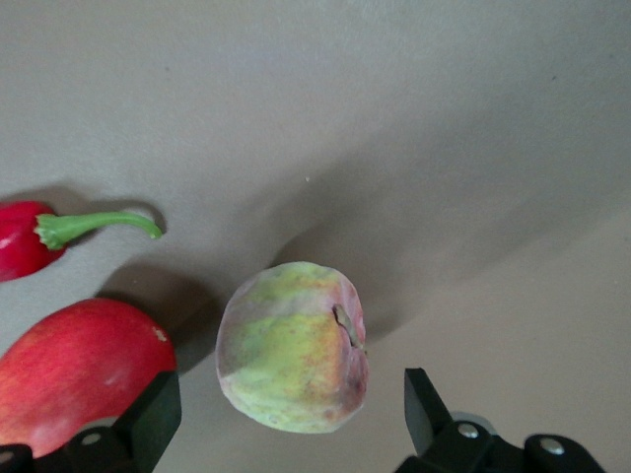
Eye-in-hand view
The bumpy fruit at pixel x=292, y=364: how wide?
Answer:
6.1 cm
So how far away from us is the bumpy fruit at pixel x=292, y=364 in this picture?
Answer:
14.3 cm
